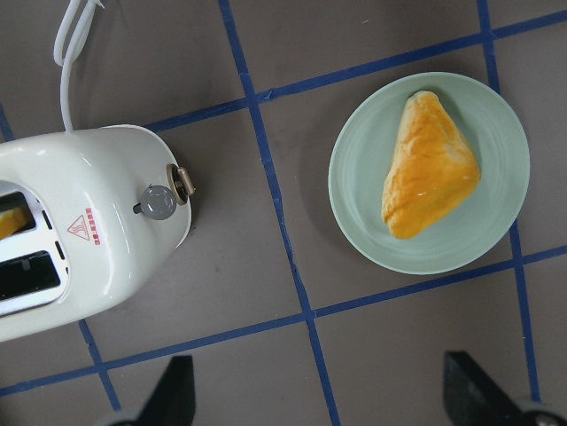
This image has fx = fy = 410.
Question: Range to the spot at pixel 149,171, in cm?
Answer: Roughly 32.9 centimeters from the viewpoint.

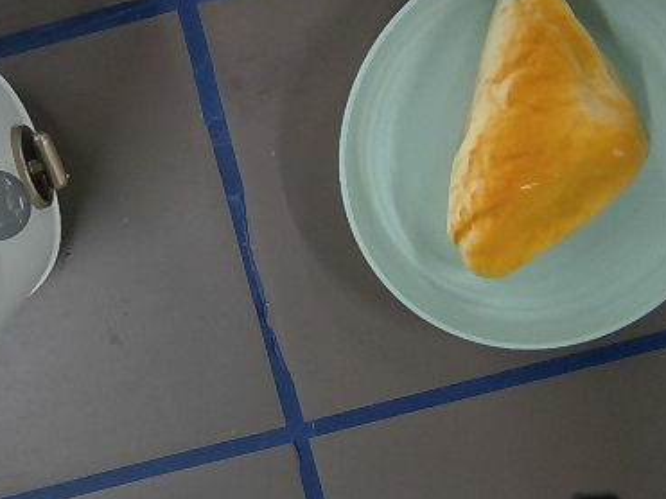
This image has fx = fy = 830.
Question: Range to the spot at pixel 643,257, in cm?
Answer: Roughly 44.1 centimeters from the viewpoint.

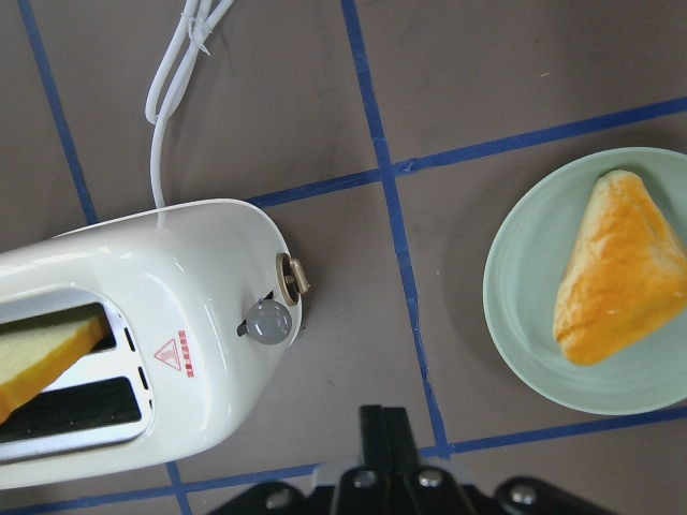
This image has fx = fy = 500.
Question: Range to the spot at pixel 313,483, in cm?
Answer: Roughly 44.1 centimeters from the viewpoint.

